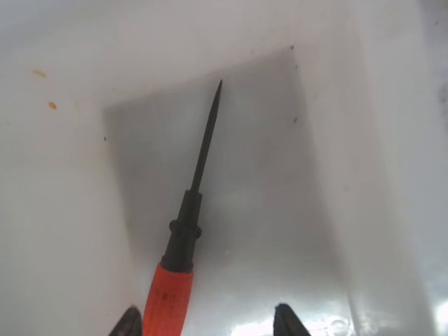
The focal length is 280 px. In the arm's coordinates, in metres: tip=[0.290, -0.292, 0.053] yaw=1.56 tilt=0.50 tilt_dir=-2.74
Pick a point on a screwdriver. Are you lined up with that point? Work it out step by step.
Screwdriver: at (171, 284)
Where the gripper would land: (224, 274)
Offset right in the picture ≈ -0.021 m
Offset up in the picture ≈ 0.000 m
Picture right, in the arm's axes = (cos(yaw), sin(yaw)) = (cos(1.56), sin(1.56)) = (0.011, 1.000)
Picture up, in the arm's axes = (-sin(yaw), cos(yaw)) = (-1.000, 0.011)
Move = offset right · picture right + offset up · picture up = -0.021 · (0.011, 1.000) + 0.000 · (-1.000, 0.011) = (0.000, -0.021) m
Goal = tip + move = (0.290, -0.292) + (0.000, -0.021) = (0.290, -0.313) m
Length of the move = √(0.000² + (-0.021)²) = 0.021 m
Lined up (within 0.02 m)? 0.021 ≥ 0.02, so no
